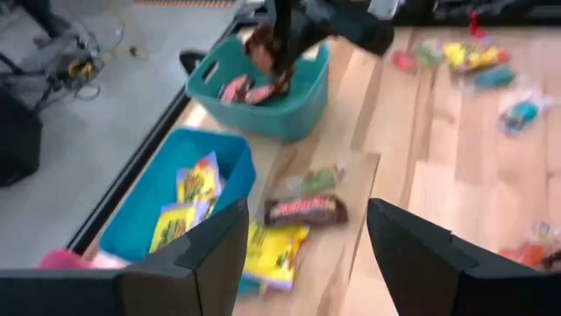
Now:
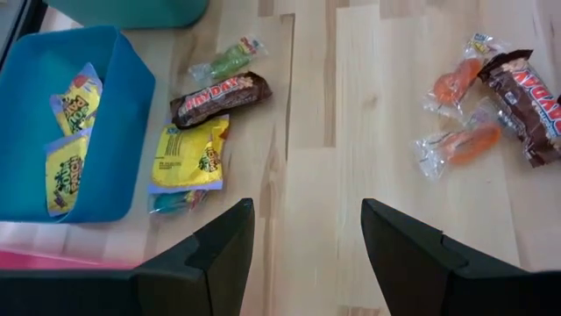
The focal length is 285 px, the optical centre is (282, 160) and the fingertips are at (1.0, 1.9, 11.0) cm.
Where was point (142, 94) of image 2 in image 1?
[245, 187]
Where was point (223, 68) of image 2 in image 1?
[313, 185]
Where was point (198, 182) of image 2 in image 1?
[272, 275]
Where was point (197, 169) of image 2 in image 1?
[274, 265]
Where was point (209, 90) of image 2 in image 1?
[299, 203]
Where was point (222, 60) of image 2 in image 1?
[314, 178]
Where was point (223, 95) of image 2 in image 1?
[310, 211]
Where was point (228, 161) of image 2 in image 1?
[299, 265]
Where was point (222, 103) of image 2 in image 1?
[307, 216]
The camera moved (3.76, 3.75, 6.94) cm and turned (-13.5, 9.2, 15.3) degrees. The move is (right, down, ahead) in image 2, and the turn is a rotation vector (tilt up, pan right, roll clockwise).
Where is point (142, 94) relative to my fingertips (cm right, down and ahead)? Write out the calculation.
Same point in image 1: (245, 187)
Lens distortion: small
Corrected for the turn = (245, 187) rotated by (13.5, -9.2, -15.3) degrees = (197, 135)
Parallax in x = 197 - 142 = 55 px
Pixels from centre = 197 - 282 = -85 px
Depth = (focal length * move right - pixels from centre * move ahead) / parallax = (285 * 3.76 - (-85) * 6.94) / 55 = (1071.6 - (-589.9)) / 55 = 1661.5 / 55 = 30.2 cm
Right of the camera ≈ -15.0 cm
Down from the camera ≈ -7.1 cm
Offset = (right, down, depth) - fingertips = (-15.0, -7.1, 30.2) - (1.0, 1.9, 11.0) = (-16.0, -9.0, 19.2) cm
Is that point where the fingertips would close? no
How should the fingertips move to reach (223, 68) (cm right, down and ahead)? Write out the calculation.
Same point in image 1: (313, 185)
Lens distortion: small
Corrected for the turn = (313, 185) rotated by (13.5, -9.2, -15.3) degrees = (264, 115)
Parallax in y = 115 - 68 = 47 px
Pixels from centre = 115 - 160 = -45 px
Depth = (focal length * move down - pixels from centre * move ahead) / parallax = (285 * 3.75 - (-45) * 6.94) / 47 = (1068.75 - (-312.3)) / 47 = 1381.05 / 47 = 29.4 cm
Right of the camera ≈ -6.2 cm
Down from the camera ≈ -9.6 cm
Offset = (right, down, depth) - fingertips = (-6.2, -9.6, 29.4) - (1.0, 1.9, 11.0) = (-7.2, -11.5, 18.4) cm
Is that point where the fingertips would close? no
